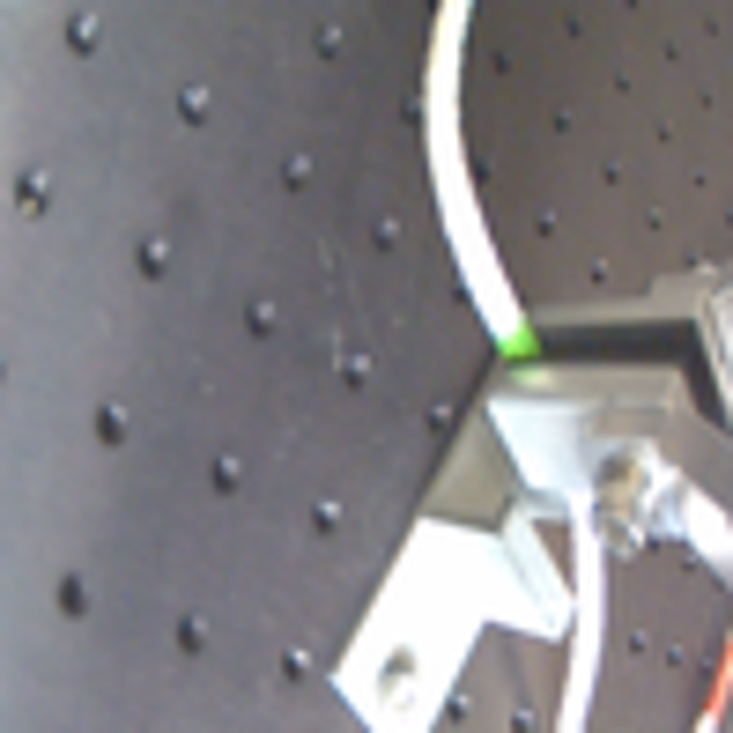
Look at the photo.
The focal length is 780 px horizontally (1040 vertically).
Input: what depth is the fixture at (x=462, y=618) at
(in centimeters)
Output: ~19 cm
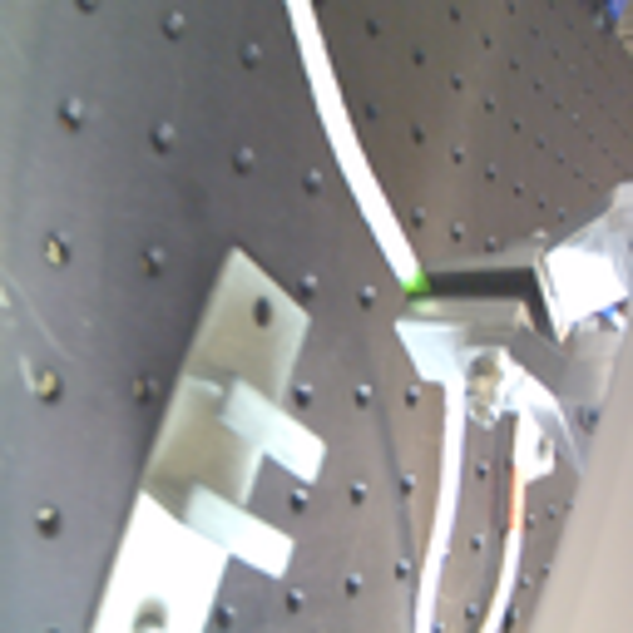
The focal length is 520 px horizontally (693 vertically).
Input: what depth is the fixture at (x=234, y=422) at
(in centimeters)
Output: ~12 cm
